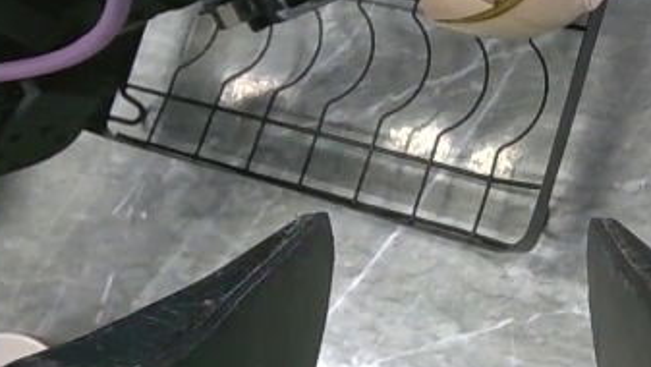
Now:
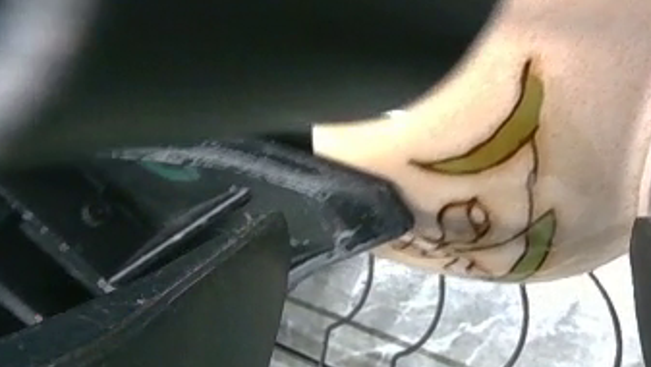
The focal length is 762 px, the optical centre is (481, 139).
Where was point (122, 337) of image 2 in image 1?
on the gripper
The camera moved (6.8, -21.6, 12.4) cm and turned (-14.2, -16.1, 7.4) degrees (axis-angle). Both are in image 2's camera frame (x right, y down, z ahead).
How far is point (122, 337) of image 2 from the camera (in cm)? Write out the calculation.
In image 1: it moves with the camera, so can't triangulate
Depth by eye ≈ 8.7 cm
